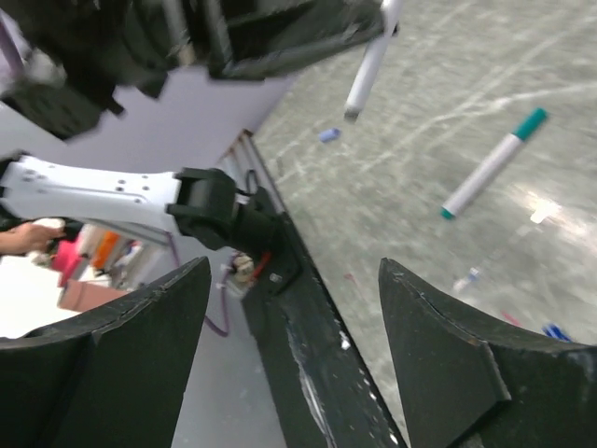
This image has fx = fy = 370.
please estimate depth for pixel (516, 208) 30.5 cm
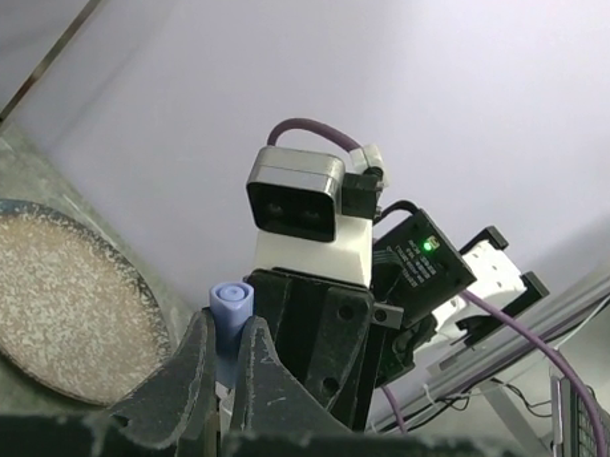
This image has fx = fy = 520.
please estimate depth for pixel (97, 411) 48.3 cm
